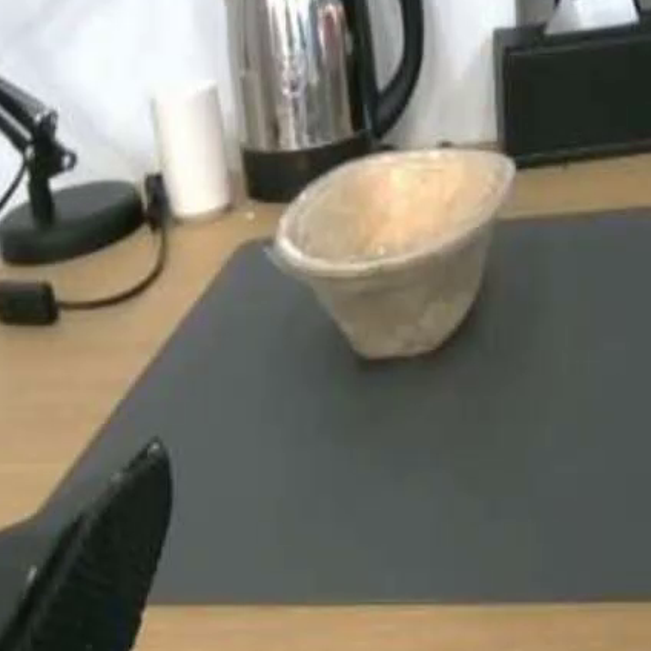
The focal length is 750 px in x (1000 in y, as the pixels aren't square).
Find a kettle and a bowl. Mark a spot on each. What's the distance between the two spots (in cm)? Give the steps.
Kettle: pixel (315, 106), depth ~ 75.2 cm
Bowl: pixel (413, 198), depth ~ 56.0 cm
Difference in the image plane ~ 14.1 cm
Depth difference = 75.2 - 56.0 = 19.2 cm
Straight-line distance = sqrt(difference in the image plane**2 + depth difference**2) = sqrt(14.1**2 + 19.2**2) = 23.8 cm
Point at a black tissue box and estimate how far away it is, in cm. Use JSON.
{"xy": [602, 91], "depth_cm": 75.2}
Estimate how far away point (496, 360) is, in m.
0.45
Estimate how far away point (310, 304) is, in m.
0.55
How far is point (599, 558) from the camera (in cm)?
30.3
